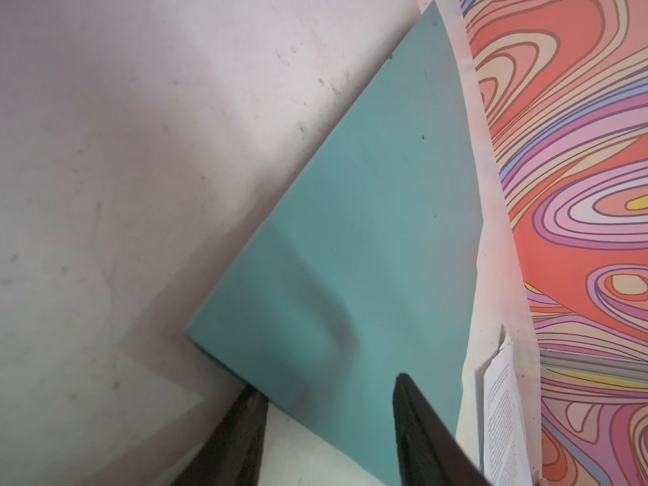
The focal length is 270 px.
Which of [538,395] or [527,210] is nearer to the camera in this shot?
[527,210]

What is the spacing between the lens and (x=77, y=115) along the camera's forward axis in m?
0.065

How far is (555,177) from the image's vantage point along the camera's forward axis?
505 mm

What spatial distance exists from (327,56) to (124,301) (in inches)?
5.24

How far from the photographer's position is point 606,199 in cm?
49.3

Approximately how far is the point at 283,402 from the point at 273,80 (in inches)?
4.60

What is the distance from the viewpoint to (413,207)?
0.182 metres

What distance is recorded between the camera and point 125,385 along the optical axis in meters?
0.068

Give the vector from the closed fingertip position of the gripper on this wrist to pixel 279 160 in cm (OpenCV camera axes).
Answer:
(-1.7, -8.0, 1.4)

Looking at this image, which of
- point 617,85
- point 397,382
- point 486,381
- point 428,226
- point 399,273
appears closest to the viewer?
point 397,382

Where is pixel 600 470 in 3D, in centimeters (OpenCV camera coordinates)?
(60.1, 46.1, 59.2)

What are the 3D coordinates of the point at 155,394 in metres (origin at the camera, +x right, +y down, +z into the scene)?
(-0.045, 0.038, 0.073)

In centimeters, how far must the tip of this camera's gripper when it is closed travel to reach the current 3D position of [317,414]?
2.5

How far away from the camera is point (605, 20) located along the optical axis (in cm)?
36.4

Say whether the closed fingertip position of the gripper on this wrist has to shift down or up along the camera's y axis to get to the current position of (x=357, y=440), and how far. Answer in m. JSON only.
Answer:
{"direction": "down", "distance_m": 0.039}

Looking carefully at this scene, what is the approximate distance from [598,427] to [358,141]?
923mm

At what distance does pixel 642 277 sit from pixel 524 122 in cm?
40.1

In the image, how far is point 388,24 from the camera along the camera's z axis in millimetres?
188

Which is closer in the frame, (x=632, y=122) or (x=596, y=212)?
(x=632, y=122)

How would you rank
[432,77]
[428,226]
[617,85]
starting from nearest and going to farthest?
[428,226], [432,77], [617,85]

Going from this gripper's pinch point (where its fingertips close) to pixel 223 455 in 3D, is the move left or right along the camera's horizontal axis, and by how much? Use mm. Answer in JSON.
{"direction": "left", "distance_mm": 23}

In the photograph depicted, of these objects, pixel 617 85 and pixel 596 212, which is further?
pixel 596 212

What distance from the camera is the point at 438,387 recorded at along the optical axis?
0.662 ft

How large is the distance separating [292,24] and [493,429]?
0.415m

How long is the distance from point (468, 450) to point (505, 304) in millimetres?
263

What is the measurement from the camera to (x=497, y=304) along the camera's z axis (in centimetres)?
40.1

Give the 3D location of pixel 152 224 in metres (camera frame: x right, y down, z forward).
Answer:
(-0.047, -0.005, 0.075)
